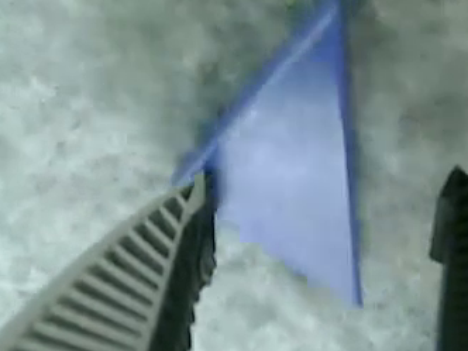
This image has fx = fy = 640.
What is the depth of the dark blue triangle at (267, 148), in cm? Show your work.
Real size ≈ 3.2 cm
Edges: (193, 150), (356, 146)
Size in the image = √((356 − 193)² + (150 − 146)²) = 163 px
Depth = focal length × real size ÷ size in the image = 640 × 3.2 ÷ 163 = 12.6 cm
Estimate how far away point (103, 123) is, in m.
0.121
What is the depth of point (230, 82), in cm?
11.8
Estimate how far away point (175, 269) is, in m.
0.098
